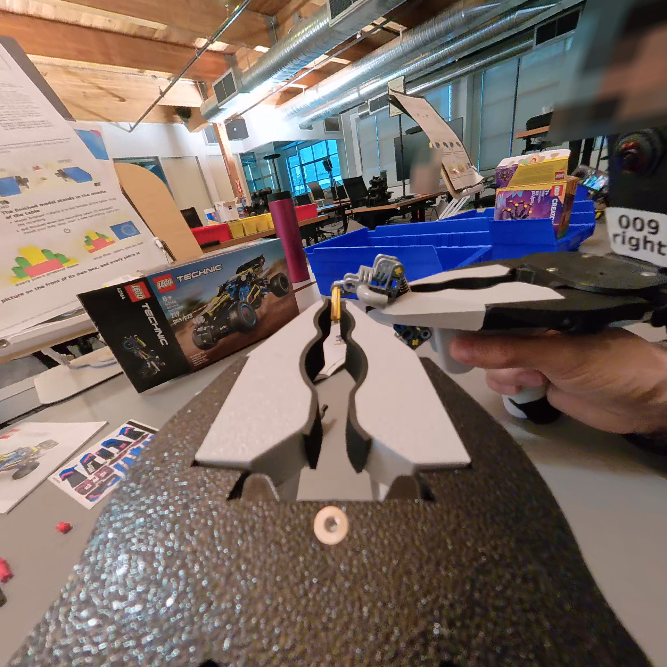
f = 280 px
So how far is pixel (81, 233) from pixel (296, 643)? (in inches)
They're about 21.0 in apart.
How do pixel (81, 233) and pixel (296, 643) compare, which is closer to the camera?
That's pixel (296, 643).
i need the depth for pixel (57, 230)
(in inches)
I'd say 15.0 in.
Give the depth of pixel (82, 223) relative to the camera. (in inches)
15.7 in.
What's the distance from my viewpoint to pixel (661, 352)? (in inches)
Close to 6.0 in.
Let me know the depth of pixel (191, 10). (in inches)
About 140.0 in from the camera.
Could you work out the distance between pixel (191, 10) and pixel (74, 486)? (in inches)
220.4 in or so.
